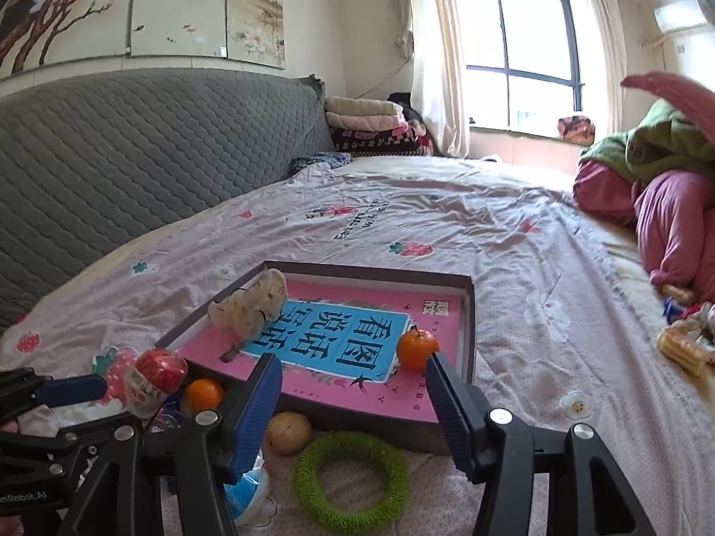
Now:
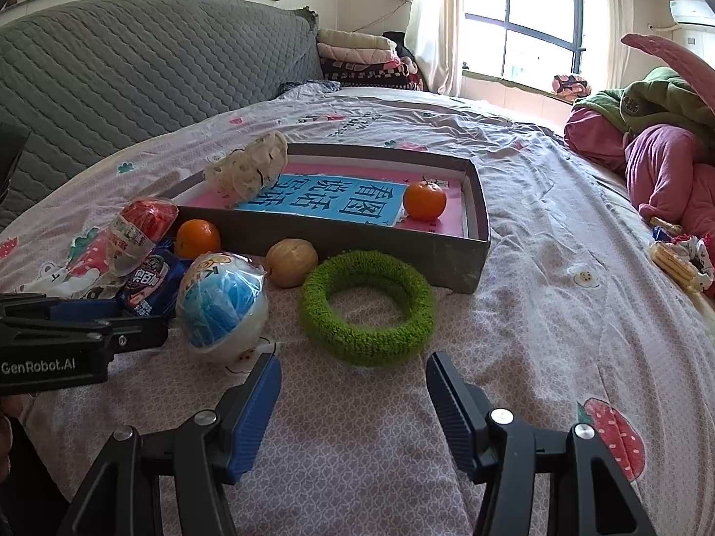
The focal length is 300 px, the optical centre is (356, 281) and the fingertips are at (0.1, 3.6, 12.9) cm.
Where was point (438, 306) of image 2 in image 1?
[416, 476]
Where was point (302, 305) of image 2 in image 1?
[296, 483]
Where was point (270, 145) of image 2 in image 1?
[269, 285]
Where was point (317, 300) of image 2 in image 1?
[307, 482]
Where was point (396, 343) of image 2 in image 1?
[366, 527]
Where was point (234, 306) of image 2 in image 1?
[239, 500]
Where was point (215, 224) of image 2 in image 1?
[220, 383]
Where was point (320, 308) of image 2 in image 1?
[309, 490]
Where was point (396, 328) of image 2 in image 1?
[368, 513]
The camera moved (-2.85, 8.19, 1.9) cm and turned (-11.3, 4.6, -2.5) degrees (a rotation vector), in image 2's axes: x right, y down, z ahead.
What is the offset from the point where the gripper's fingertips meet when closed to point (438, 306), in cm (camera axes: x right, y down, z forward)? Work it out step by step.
In image 1: (416, 476)
Lens distortion: too large to triangulate
Depth by eye: about 17.9 cm
Right of the camera: about 5.1 cm
Down from the camera: about 1.6 cm
From the fingertips = (right, down, depth) - fingertips = (5.1, 1.6, 17.9) - (0.1, 3.6, 12.9) = (5.0, -2.0, 5.0) cm
Between the fingers? no
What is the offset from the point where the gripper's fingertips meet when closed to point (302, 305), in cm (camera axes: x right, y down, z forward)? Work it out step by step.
In image 1: (296, 483)
Lens distortion: too large to triangulate
Depth by eye: about 15.5 cm
Right of the camera = (x - centre x) * depth / focal length = (302 - 356) * 15.5 / 300 = -2.8 cm
Down from the camera = (y - centre y) * depth / focal length = (305 - 281) * 15.5 / 300 = 1.2 cm
From the fingertips = (right, down, depth) - fingertips = (-2.8, 1.2, 15.5) - (0.1, 3.6, 12.9) = (-2.9, -2.4, 2.6) cm
Between the fingers? no
